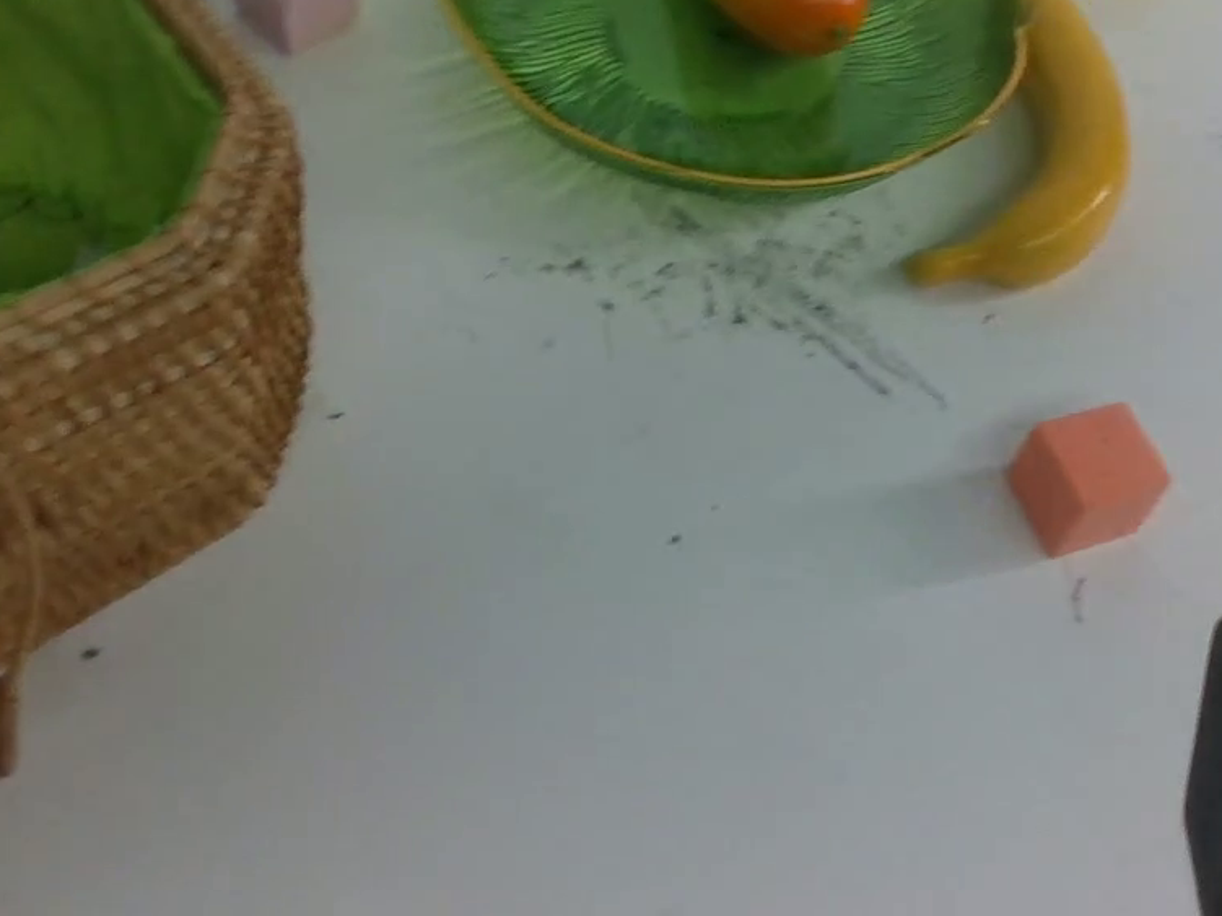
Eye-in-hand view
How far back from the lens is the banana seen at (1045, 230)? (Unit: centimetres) Approx. 55.7 cm.
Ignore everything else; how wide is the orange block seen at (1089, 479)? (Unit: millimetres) Approx. 48 mm.
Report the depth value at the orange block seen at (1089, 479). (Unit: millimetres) Approx. 488 mm.
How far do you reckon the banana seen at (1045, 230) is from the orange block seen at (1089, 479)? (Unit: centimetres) Approx. 11.2 cm.
